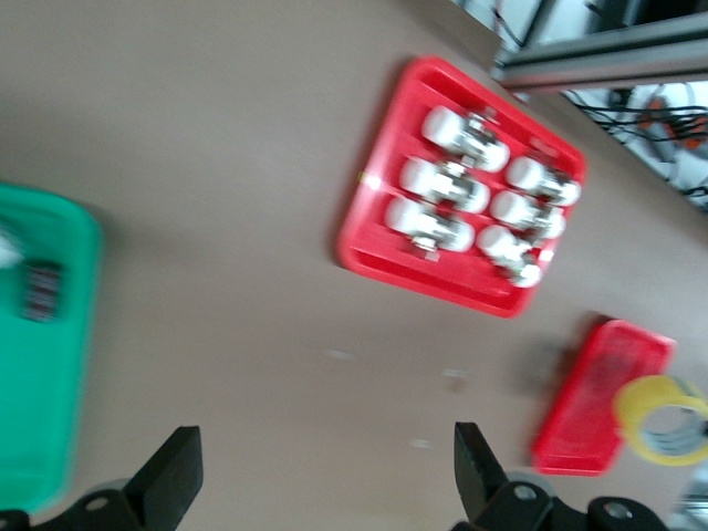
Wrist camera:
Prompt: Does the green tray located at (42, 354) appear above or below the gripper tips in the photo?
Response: Above.

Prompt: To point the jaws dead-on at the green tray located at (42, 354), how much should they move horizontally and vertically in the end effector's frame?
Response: Left by 30.4 cm, down by 4.4 cm.

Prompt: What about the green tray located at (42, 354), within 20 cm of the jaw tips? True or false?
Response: False.

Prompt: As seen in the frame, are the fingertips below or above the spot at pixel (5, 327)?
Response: Below.

